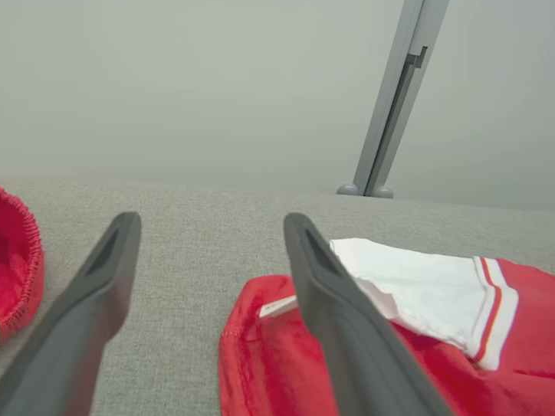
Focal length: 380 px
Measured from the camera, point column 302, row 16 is 61.7 cm away.
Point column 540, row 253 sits 38.8 cm from the camera.
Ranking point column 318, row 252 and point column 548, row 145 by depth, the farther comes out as point column 548, row 145.
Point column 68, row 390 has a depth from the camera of 5.9 cm.
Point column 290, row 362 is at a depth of 20.2 cm.
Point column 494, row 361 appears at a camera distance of 22.5 cm.
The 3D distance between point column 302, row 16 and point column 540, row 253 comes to 46.8 cm.
